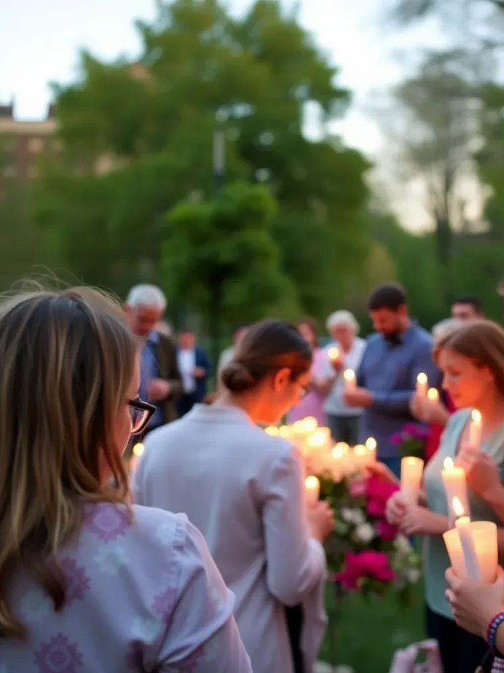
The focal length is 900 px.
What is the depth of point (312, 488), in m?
3.562
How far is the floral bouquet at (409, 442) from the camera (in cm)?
548.8
